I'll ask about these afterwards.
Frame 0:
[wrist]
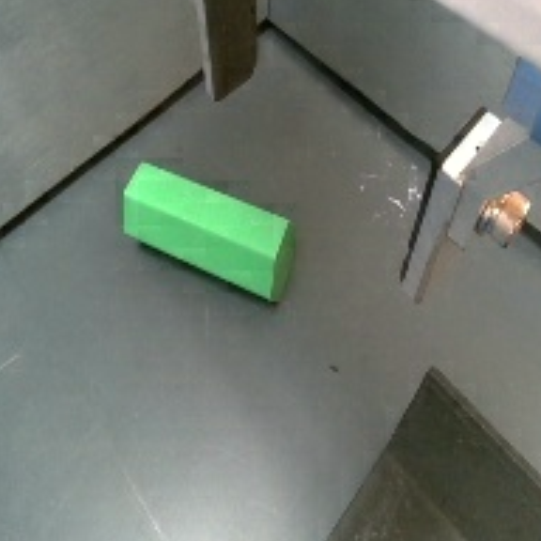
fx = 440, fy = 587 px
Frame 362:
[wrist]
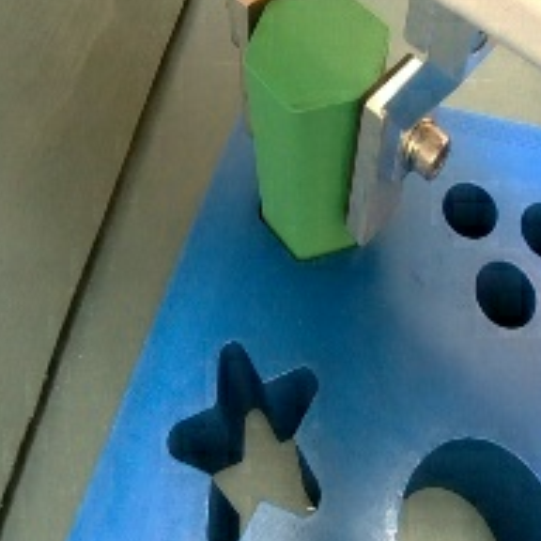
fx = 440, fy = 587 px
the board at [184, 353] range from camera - 13.9 centimetres
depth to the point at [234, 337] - 13.9 centimetres
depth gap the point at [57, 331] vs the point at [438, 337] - 6.8 centimetres
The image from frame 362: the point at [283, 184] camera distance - 12.5 centimetres
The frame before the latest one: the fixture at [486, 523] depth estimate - 19.8 centimetres
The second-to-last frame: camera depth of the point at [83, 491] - 23.1 centimetres
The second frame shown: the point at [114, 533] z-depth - 12.0 centimetres
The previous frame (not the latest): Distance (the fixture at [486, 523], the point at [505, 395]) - 6.2 centimetres
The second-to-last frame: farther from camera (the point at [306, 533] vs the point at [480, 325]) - The point at [480, 325]
